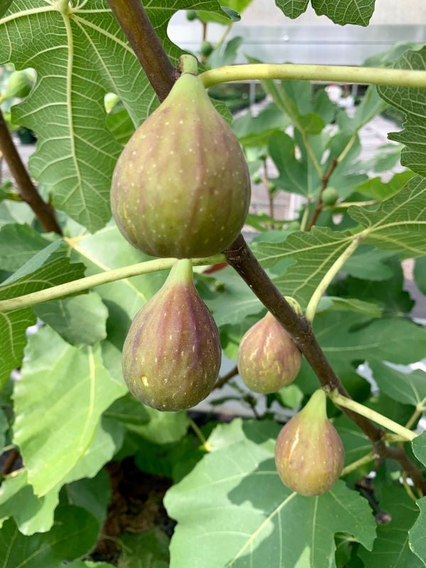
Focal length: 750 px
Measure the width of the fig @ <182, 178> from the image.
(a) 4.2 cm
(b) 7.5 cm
(a) 4.2 cm

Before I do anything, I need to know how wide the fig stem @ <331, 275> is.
0.4 cm

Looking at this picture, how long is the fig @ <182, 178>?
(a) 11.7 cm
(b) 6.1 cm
(b) 6.1 cm

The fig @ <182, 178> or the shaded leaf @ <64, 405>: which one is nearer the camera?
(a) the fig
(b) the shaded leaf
(a) the fig

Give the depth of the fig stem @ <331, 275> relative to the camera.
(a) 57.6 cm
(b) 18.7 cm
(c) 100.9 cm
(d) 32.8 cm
(d) 32.8 cm

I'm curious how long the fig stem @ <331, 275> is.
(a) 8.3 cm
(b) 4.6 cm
(b) 4.6 cm

